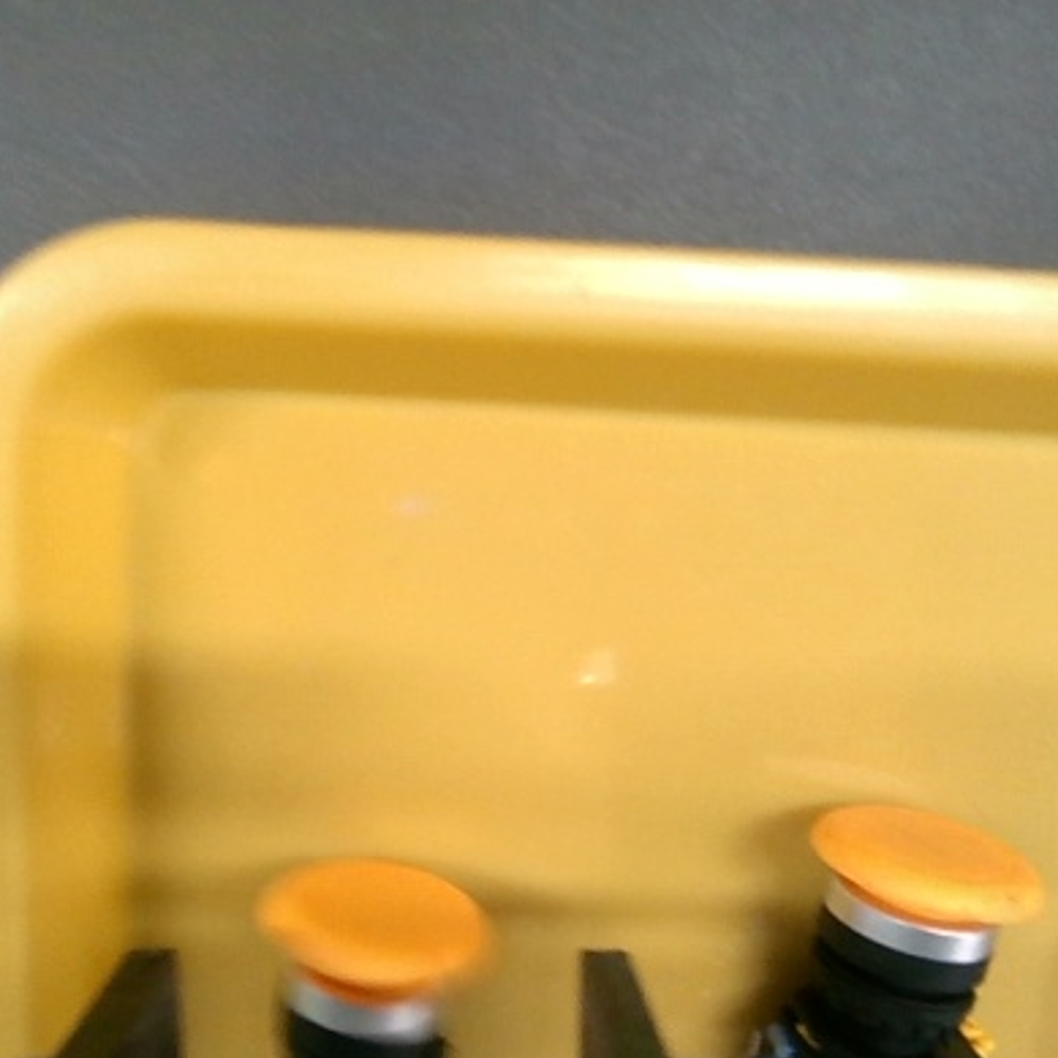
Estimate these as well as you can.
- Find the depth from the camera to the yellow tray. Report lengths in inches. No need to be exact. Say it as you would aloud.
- Eight inches.
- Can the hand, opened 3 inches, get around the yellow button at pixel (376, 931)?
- Yes.
